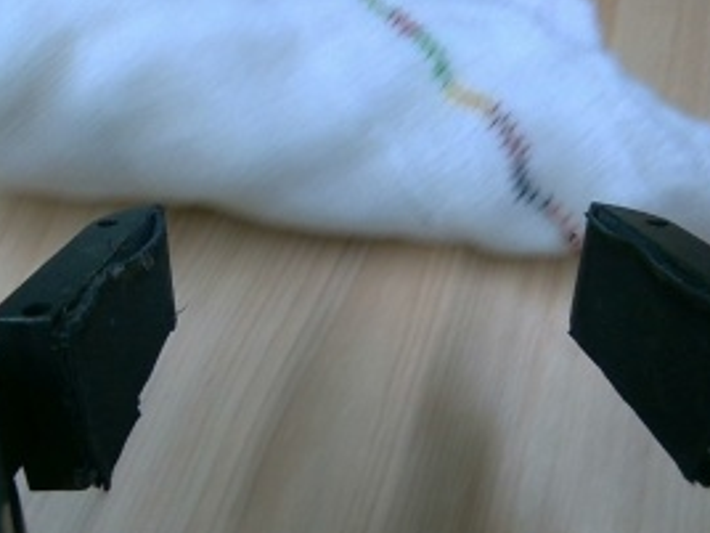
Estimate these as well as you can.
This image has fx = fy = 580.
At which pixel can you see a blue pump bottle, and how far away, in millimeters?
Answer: Not in view.
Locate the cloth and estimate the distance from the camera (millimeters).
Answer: (x=305, y=107), 124 millimeters
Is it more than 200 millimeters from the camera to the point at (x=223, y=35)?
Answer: No.
